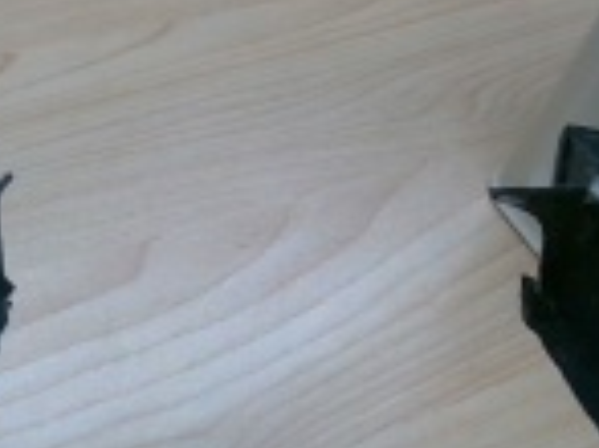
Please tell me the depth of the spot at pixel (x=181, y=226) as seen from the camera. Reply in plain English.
It's about 0.287 m away.
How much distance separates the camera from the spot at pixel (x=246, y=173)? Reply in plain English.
Close to 0.308 m.
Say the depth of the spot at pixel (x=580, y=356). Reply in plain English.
About 0.103 m.
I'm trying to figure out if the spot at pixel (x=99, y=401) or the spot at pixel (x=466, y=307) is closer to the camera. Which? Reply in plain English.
Going with the spot at pixel (x=99, y=401).
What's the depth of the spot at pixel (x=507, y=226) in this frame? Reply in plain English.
Somewhere near 0.319 m.
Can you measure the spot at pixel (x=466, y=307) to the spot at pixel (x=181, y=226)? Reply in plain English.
Roughly 0.096 m.
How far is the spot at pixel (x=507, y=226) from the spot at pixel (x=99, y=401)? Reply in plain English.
About 0.157 m apart.
